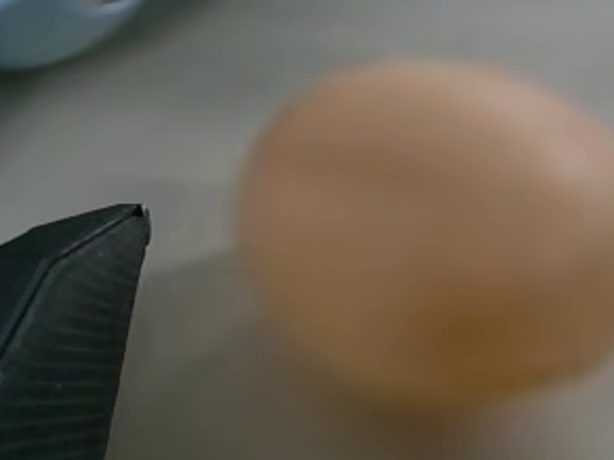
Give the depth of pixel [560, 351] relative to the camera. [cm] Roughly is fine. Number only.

9

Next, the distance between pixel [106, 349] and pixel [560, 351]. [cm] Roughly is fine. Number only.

5

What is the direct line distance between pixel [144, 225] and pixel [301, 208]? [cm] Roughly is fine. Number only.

2

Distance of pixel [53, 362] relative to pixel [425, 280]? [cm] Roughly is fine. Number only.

4

